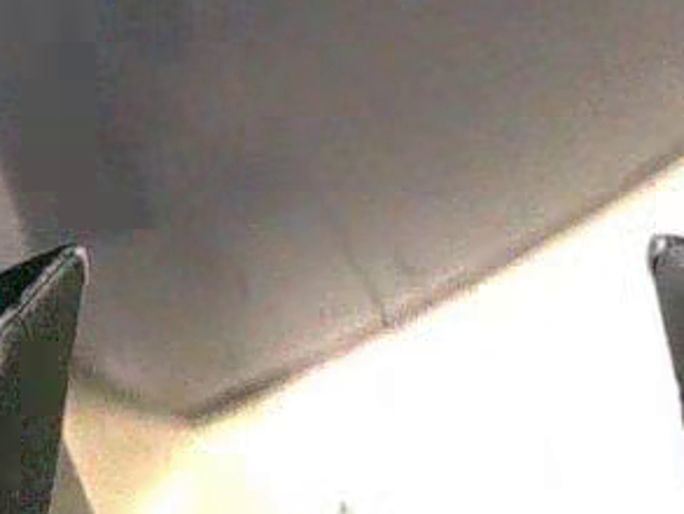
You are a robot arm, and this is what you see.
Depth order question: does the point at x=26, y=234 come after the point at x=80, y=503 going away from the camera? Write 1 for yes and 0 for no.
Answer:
0
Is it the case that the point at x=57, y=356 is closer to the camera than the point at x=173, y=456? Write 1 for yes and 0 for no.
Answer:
1
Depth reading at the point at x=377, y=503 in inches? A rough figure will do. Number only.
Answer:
30
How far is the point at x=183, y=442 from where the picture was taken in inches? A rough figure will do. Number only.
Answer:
32
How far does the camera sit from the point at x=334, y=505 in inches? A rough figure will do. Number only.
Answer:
30
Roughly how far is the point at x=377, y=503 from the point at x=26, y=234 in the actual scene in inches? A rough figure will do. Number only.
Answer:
18
